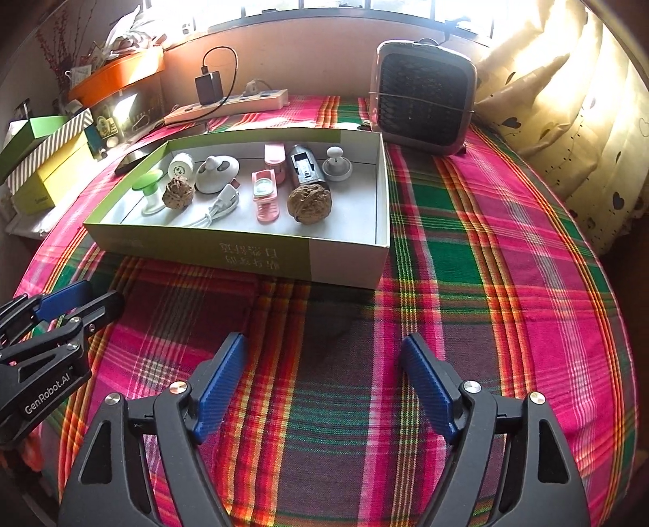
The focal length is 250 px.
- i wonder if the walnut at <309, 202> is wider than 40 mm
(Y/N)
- N
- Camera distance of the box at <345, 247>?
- 117 mm
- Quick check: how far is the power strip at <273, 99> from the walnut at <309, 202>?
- 329 mm
